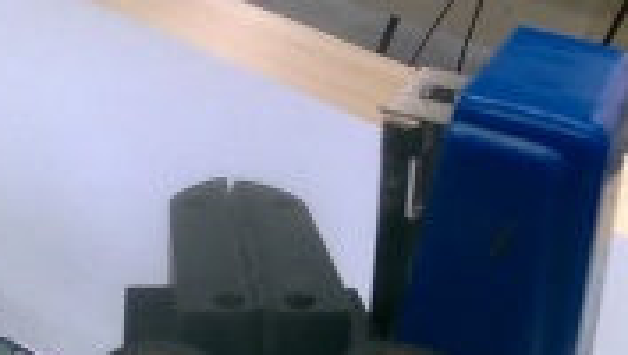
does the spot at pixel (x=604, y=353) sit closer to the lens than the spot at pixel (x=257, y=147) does yes
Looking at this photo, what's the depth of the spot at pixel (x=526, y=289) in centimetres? 7.3 cm
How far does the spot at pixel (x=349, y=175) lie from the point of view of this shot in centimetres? 28.6 cm
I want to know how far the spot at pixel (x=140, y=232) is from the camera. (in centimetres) 23.7 cm
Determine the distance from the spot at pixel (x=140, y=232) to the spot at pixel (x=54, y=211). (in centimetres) 2.8 cm
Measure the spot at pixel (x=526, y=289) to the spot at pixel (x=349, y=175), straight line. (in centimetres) 21.3 cm
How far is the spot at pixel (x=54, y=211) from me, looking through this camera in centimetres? 23.4 cm
